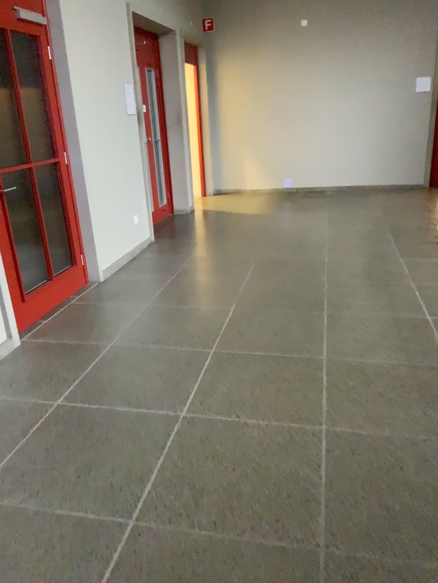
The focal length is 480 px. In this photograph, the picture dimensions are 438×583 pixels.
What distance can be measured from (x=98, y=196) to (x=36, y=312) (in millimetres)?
1283

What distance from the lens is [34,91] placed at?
3.54 m

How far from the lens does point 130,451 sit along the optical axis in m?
2.16

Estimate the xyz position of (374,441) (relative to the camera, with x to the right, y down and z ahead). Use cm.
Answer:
(70, 70, 215)

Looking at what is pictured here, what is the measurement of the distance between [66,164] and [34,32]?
957 millimetres

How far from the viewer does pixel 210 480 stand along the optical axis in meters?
1.97

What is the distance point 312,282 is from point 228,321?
1027 mm

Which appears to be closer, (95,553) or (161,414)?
(95,553)

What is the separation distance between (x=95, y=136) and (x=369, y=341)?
290 centimetres

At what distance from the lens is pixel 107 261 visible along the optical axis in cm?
457

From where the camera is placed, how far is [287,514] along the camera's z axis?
1.78 metres

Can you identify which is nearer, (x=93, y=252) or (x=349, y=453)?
(x=349, y=453)

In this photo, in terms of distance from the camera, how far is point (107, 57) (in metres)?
4.45

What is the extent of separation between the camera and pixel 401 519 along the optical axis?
1.74 m

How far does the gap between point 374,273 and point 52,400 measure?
114 inches

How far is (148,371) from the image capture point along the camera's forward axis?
282cm

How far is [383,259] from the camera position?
461 cm

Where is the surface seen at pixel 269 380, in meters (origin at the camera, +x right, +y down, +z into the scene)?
(0.28, 0.53, 2.67)

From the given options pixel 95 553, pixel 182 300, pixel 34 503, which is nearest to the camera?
pixel 95 553

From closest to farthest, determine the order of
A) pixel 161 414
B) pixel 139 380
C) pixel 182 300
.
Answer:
pixel 161 414, pixel 139 380, pixel 182 300

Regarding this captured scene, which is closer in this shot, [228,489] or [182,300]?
[228,489]

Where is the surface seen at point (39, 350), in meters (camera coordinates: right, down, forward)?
(-1.16, 0.42, 3.12)

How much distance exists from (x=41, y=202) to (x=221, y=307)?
163 centimetres
